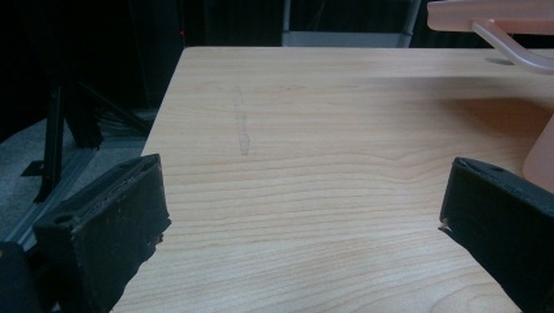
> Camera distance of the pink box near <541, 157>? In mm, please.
202 millimeters
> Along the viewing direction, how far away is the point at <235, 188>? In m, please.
0.200 meters
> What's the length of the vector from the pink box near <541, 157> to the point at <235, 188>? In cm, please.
22.0 centimeters
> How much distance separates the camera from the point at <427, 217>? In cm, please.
18.6 centimeters
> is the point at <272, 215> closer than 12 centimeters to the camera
No
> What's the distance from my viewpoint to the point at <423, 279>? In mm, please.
149 millimeters
